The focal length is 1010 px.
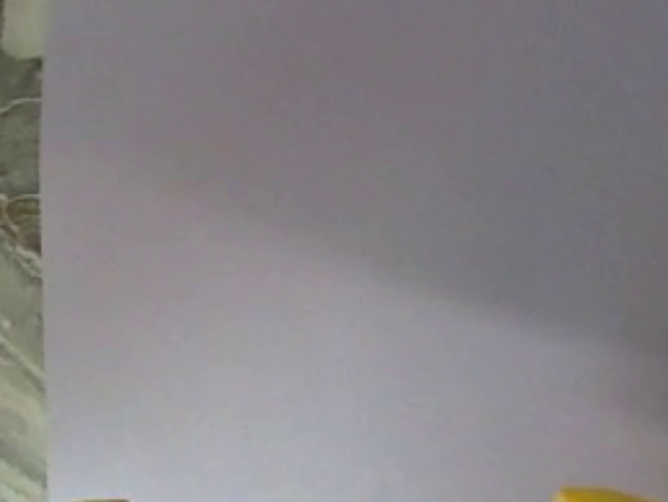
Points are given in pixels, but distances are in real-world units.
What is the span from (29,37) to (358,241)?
57mm

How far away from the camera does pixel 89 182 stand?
14.4 cm

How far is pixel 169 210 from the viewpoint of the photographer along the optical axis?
0.139 metres

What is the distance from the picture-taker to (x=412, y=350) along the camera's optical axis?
12.7cm

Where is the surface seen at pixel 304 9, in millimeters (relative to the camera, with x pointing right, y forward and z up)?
(-4, 120, 29)

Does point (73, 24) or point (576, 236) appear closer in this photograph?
point (576, 236)

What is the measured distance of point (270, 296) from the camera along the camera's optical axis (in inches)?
5.32

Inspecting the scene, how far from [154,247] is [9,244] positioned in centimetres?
2.8

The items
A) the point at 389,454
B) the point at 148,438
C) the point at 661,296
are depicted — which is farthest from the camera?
the point at 148,438

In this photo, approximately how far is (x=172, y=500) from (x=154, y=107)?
0.060 m

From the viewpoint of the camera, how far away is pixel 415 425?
13.1 cm

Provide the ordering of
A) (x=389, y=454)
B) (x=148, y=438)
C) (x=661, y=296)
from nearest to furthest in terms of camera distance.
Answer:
1. (x=661, y=296)
2. (x=389, y=454)
3. (x=148, y=438)

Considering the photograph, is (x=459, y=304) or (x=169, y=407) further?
(x=169, y=407)

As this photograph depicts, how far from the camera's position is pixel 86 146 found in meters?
0.142

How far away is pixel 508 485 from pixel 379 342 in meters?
0.023

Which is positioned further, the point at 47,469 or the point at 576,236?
the point at 47,469

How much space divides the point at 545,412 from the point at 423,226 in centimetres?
2.6

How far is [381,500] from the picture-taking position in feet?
0.448

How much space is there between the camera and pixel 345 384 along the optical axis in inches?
5.26

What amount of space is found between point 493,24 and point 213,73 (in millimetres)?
38

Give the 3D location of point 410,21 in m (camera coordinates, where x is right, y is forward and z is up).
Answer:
(0.009, 0.114, 0.026)

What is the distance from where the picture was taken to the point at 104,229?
5.73 inches

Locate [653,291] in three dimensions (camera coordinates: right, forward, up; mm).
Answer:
(35, 111, -4)
